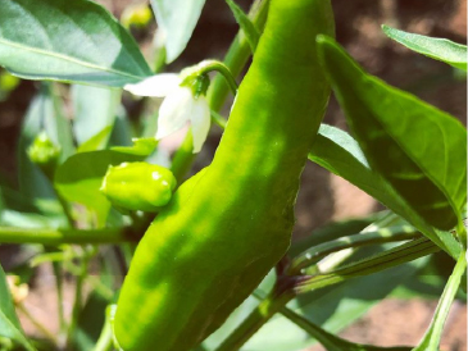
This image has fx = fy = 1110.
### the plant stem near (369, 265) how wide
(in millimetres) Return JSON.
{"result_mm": 3}

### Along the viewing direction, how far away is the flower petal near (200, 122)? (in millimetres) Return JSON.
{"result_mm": 261}

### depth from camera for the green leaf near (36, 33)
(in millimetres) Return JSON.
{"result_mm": 278}

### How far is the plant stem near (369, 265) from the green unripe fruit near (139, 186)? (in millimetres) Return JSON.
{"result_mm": 55}

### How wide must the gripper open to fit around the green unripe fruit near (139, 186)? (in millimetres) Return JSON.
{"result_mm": 11}

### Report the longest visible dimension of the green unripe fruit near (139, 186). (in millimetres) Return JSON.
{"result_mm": 17}

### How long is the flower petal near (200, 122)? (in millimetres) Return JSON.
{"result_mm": 13}

